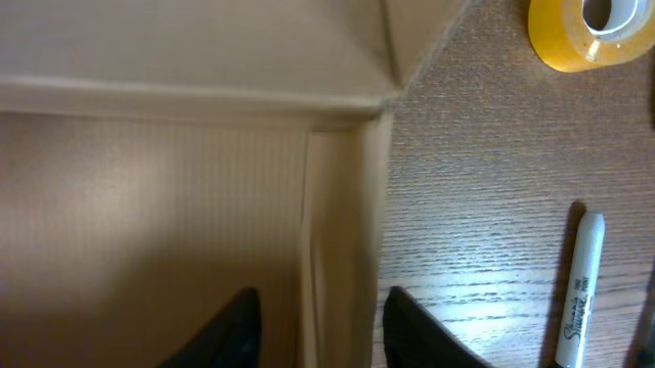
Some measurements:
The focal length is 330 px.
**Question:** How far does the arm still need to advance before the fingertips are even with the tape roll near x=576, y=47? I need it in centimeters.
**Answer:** about 8.5 cm

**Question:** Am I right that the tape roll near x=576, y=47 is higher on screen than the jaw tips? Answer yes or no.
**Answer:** yes

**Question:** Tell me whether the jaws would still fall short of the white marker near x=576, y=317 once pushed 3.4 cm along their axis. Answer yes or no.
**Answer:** yes

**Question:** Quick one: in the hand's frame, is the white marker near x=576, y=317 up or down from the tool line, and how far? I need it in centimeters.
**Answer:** down: 6.9 cm

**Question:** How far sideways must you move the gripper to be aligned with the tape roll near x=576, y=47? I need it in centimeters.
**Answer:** right: 10.9 cm

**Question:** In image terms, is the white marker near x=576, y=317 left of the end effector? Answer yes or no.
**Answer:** no

